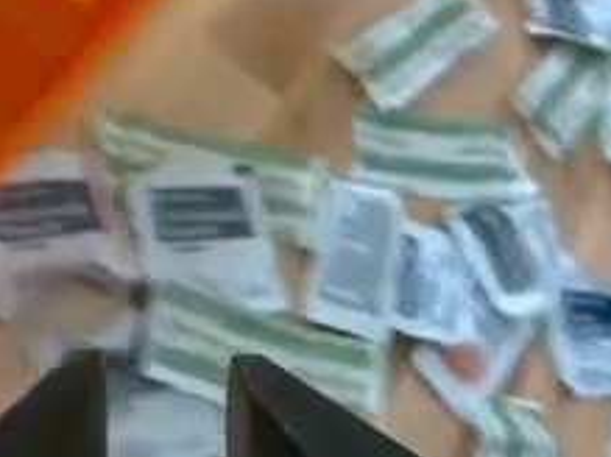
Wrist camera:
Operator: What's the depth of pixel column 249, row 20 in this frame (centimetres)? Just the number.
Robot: 37
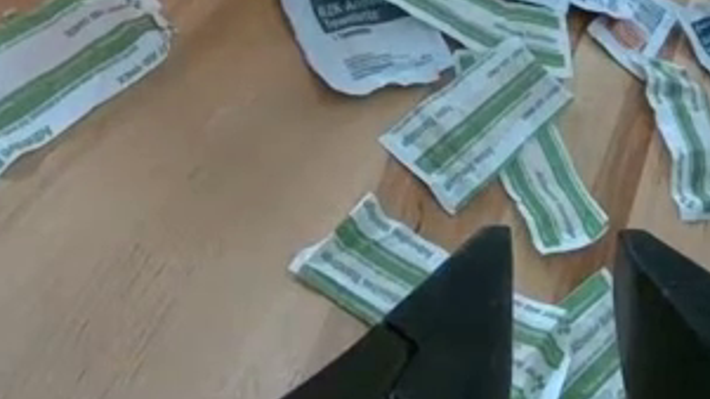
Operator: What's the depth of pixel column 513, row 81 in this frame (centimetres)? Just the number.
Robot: 29
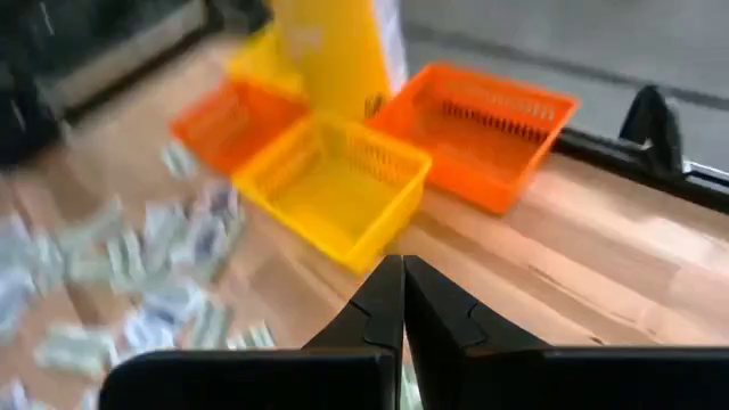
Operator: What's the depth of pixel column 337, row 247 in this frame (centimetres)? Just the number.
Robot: 33
